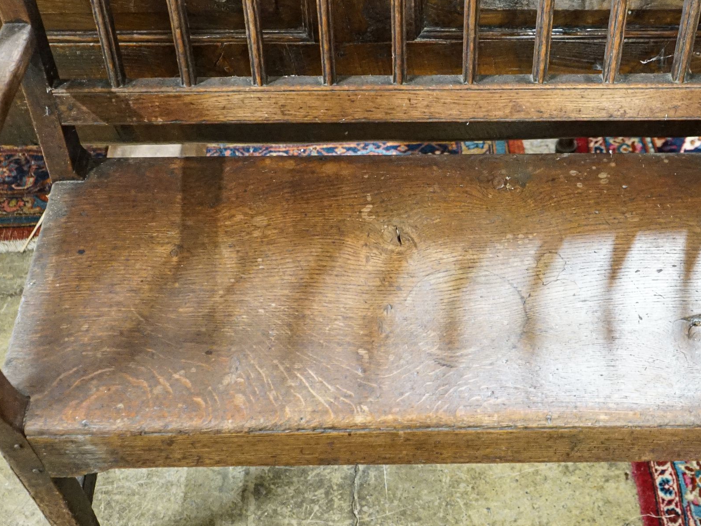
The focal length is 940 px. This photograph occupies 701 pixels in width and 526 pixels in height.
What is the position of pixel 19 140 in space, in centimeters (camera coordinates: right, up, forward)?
(-67, 25, 196)

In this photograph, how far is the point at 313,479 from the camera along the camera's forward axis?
6.37ft

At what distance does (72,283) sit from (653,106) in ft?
3.26

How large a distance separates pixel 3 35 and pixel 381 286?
2.27ft

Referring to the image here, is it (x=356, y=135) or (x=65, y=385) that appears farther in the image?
(x=356, y=135)

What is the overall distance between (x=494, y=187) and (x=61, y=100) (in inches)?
29.1

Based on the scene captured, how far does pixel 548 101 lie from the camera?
1.55m

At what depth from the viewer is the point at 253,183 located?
5.47 ft

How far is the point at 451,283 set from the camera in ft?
4.94

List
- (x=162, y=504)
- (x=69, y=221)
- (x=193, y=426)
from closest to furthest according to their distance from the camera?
(x=193, y=426)
(x=69, y=221)
(x=162, y=504)

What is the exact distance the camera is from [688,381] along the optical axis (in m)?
1.36

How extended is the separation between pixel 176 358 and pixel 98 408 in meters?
0.13

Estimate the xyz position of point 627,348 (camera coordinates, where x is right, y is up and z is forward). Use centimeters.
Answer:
(42, -13, 140)

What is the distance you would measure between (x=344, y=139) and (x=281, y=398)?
2.20ft

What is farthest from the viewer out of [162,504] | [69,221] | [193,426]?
[162,504]

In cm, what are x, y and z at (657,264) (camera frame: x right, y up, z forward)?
(50, 0, 150)

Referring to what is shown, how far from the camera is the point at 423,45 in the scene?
1731mm

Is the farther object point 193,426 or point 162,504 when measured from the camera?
point 162,504

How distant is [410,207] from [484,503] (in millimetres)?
652

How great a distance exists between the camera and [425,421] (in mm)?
1352

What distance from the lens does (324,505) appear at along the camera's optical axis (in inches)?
74.8

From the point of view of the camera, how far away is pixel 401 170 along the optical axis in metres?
1.68

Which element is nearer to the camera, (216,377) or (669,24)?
(216,377)
